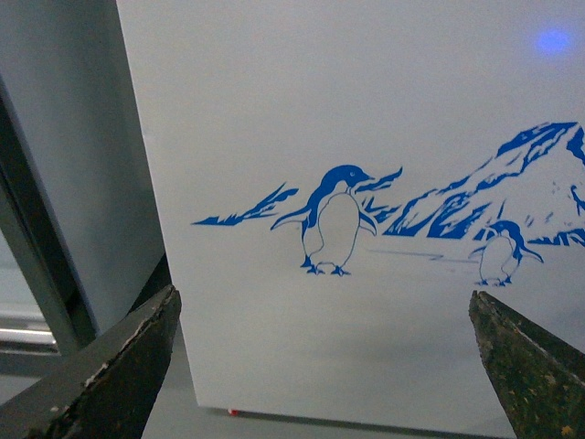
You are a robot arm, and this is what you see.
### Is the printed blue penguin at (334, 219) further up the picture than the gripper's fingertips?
yes

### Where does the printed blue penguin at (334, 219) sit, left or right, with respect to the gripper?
right

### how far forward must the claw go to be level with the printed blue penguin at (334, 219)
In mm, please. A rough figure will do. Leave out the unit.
193

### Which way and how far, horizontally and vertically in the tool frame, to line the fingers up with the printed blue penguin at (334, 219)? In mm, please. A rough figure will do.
right by 27 / down by 82

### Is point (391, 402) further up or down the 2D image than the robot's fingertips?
down

